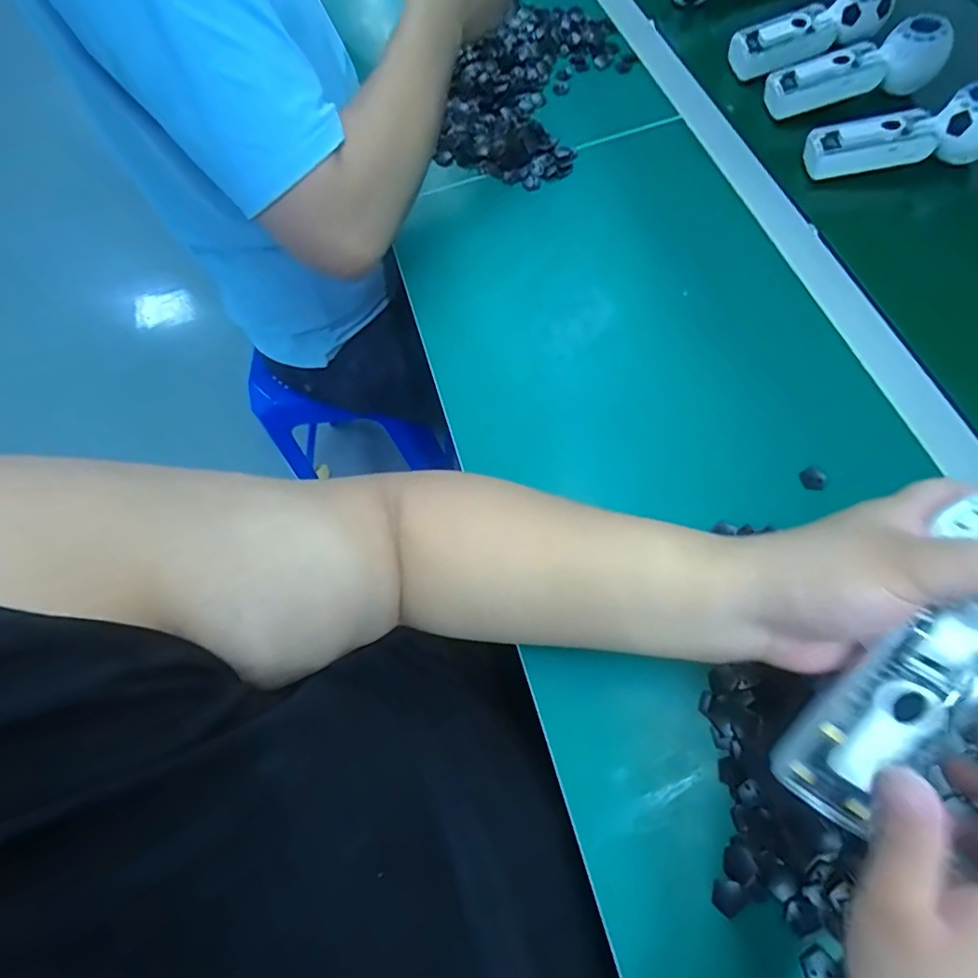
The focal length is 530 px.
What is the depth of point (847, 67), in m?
0.538
